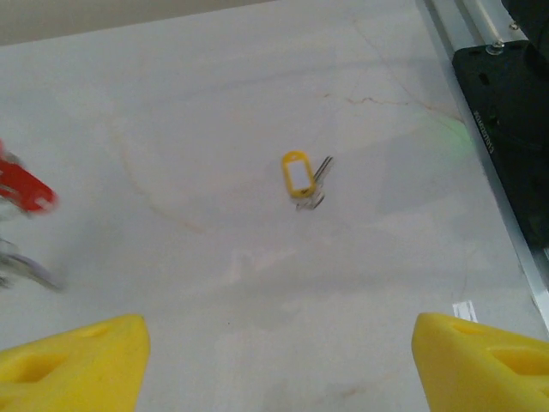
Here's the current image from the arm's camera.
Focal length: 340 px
Would a block dropped immediately to the image-right of the small white paper sticker at (x=463, y=310) crowd the space between the small white paper sticker at (x=463, y=310) and the yellow plastic key tag at (x=297, y=172)?
Options: yes | no
no

Someone behind the camera has a finger on the small white paper sticker at (x=463, y=310). Should I tell them to slide it right or left to reach the yellow plastic key tag at (x=297, y=172)?
Options: right | left
left

